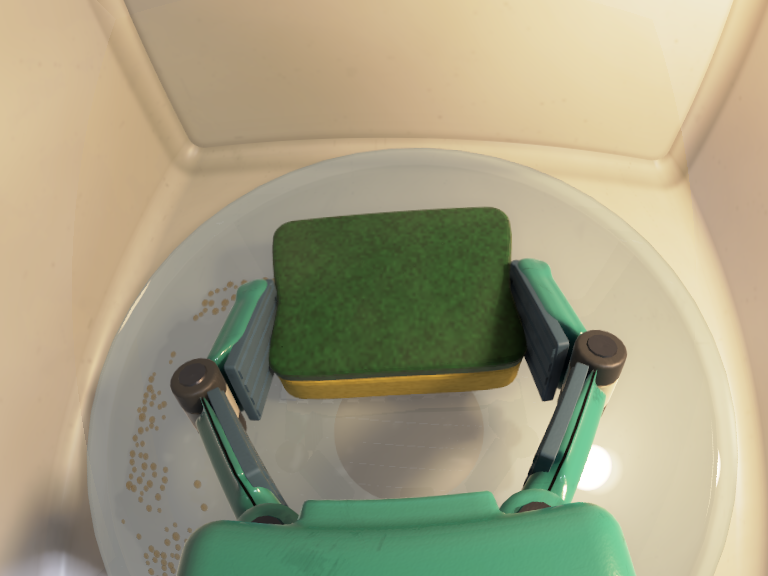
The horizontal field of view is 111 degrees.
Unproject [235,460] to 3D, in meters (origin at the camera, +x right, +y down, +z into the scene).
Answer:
(-0.032, 0.037, 0.075)

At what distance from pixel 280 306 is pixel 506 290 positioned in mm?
77

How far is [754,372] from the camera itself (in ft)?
0.421

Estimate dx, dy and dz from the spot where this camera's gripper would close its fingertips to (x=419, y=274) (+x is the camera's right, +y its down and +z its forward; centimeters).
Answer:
(0.9, -1.1, 0.2)

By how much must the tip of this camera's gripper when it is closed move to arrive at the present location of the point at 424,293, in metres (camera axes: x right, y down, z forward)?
(0.010, -0.004, -0.002)

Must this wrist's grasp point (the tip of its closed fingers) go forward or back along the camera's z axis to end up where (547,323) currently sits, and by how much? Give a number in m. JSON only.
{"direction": "back", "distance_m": 0.033}

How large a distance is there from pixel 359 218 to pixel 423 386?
0.224 feet

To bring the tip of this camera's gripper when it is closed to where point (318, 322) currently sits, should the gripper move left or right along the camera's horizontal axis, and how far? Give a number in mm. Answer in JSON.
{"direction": "left", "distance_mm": 25}

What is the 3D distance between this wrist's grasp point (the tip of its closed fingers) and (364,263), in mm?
19

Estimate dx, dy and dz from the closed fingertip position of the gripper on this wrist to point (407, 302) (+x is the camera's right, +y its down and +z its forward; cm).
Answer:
(0.4, -0.1, -0.4)

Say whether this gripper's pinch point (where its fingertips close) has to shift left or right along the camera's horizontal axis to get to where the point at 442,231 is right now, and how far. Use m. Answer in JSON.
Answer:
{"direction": "right", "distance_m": 0.018}

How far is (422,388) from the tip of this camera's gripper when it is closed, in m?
0.032

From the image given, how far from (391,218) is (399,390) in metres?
0.065

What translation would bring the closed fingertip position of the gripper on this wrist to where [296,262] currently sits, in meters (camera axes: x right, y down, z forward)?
(-0.036, -0.016, 0.007)

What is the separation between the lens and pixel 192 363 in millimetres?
100

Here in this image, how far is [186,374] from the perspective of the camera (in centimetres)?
9.6

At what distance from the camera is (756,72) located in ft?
0.365

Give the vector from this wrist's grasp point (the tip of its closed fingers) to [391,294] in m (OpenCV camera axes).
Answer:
(-0.001, -0.004, -0.001)

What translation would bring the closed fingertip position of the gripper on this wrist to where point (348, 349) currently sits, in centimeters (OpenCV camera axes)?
(-1.5, 1.3, -1.1)

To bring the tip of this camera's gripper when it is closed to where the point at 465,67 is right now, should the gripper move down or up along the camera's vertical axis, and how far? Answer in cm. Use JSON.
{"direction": "up", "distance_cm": 11.9}
